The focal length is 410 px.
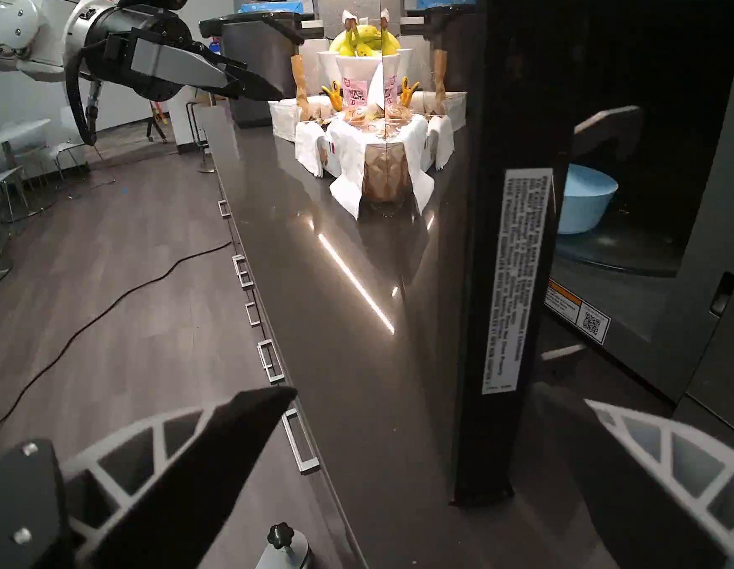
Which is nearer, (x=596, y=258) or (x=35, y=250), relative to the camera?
(x=596, y=258)

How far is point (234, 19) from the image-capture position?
3.696 feet

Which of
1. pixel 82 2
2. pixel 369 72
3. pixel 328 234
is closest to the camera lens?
pixel 82 2

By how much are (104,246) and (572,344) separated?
3.062 m

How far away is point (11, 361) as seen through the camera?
5.661 feet

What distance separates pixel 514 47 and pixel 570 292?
0.883 ft

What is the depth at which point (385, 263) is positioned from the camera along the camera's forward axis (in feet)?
1.580

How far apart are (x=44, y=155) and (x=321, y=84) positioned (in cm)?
394.2

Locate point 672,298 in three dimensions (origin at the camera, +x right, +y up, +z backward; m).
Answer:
(0.205, -0.010, -0.243)

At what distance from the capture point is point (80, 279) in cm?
234.0

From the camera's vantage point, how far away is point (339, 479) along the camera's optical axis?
0.255 m

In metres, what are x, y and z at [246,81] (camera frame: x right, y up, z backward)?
(-0.123, 0.203, -0.400)

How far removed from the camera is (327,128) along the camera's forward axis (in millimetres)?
845

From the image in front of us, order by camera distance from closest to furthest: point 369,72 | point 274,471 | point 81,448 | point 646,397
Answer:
point 646,397 < point 369,72 < point 274,471 < point 81,448

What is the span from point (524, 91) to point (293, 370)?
0.284 metres

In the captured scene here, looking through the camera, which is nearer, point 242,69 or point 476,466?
point 476,466

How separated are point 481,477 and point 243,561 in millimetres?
1032

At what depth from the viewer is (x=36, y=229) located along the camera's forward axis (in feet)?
10.173

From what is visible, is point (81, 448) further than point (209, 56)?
Yes

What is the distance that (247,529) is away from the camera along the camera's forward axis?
3.422 ft

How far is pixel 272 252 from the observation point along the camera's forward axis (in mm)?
528

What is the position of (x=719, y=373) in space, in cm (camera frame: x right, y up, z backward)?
(19.2, -5.0, -18.7)

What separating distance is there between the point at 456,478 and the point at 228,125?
4.558ft
